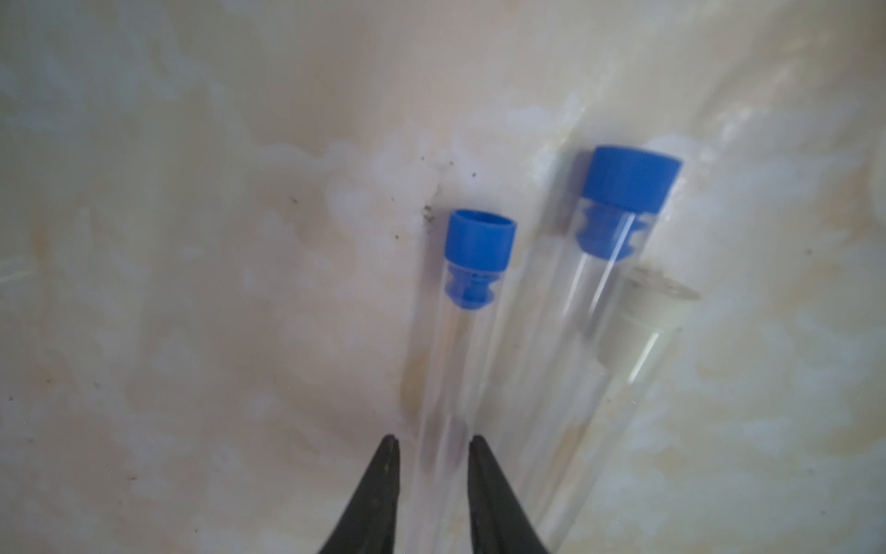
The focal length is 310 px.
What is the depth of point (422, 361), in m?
0.095
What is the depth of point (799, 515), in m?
0.094
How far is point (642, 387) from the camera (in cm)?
8.7
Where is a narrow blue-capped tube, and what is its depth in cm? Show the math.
Position in the image: (438, 433)
Endpoints: (426, 379), (483, 387)
Size in the image = sqrt((483 - 426)^2 + (387 - 379)^2) = 58 px
Real size: about 1.8 cm
Distance = focal length * real size / size in the image = 310 * 1.8 / 58 = 9.6 cm
